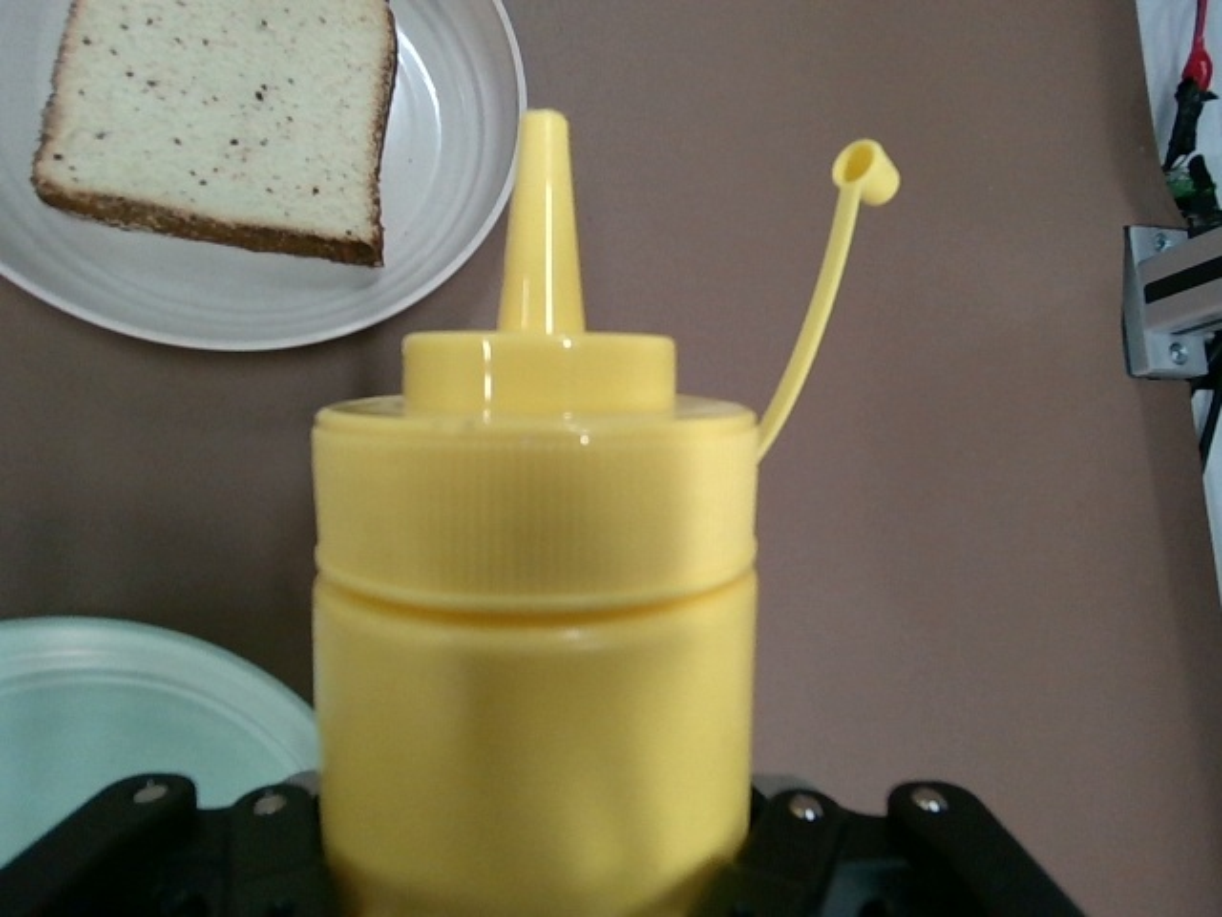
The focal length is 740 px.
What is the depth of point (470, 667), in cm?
7.6
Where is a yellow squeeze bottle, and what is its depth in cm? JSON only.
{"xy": [537, 587], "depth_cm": 7.4}
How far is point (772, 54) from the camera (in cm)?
34.2
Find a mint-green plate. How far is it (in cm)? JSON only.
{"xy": [107, 702], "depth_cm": 22.1}
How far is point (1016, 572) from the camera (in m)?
0.341
